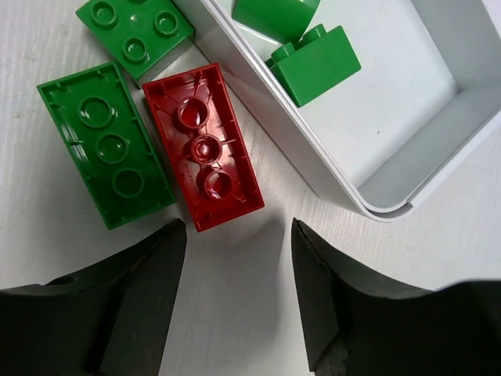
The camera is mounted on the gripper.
Sorting by position in the frame with the lowest in the image listed first, which of the small green square brick at 145,33 or the green rectangular three-stud plastic brick at 89,103 comes first?
the green rectangular three-stud plastic brick
If this photo were rotated a quarter turn clockwise, which part would the small green square brick at 145,33 end up in, top or bottom?
top
To move the view from the stray green brick at 310,66 over to the green rectangular three-stud plastic brick at 89,103, should the frame pan left or right?
left
Starting from the middle of the photo, should the arm slide right or left to touch the small green square brick at 145,33?
left
Slicing the image top to bottom at a point between the stray green brick at 310,66 and the green rectangular three-stud plastic brick at 89,103, would the stray green brick at 310,66 be in the left or right half?
right
If the picture were flipped upside down, would the small green square brick at 145,33 be below the green rectangular three-stud plastic brick at 89,103?
yes
